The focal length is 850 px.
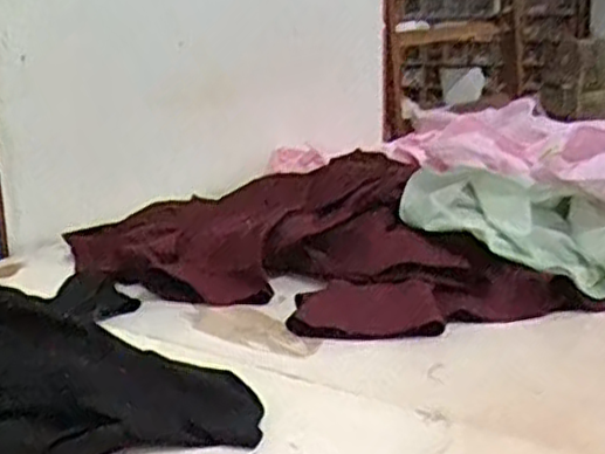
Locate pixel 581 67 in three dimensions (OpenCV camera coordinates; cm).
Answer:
(71.6, -41.0, 219.6)

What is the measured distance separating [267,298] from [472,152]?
1.648ft

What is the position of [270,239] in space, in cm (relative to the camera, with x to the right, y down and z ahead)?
(-4.6, 1.8, 122.7)

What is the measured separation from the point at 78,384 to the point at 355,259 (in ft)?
1.667

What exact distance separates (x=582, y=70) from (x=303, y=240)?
129.2cm

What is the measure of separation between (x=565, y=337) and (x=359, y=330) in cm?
23.6

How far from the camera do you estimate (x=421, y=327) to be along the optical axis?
3.304 feet

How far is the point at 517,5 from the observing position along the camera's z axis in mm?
2429

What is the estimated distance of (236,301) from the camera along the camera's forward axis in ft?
3.866

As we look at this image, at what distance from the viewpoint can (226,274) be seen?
3.850 feet

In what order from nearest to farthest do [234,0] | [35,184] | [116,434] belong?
[116,434]
[35,184]
[234,0]

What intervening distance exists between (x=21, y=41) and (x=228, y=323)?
586 mm

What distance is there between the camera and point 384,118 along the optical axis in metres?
2.123

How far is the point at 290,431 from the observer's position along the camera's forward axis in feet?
2.597

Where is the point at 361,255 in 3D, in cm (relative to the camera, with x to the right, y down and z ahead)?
(8.4, 4.1, 121.8)

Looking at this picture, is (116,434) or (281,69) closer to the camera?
(116,434)

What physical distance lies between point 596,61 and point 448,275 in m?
1.239

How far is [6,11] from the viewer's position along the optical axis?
1.276 meters

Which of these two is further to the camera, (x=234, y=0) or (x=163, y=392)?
(x=234, y=0)

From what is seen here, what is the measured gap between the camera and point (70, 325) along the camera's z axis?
3.005ft

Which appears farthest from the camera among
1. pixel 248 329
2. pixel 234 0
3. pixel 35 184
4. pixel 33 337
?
pixel 234 0

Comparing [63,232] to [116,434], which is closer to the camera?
[116,434]

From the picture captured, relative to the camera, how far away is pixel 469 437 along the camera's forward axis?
0.777 metres
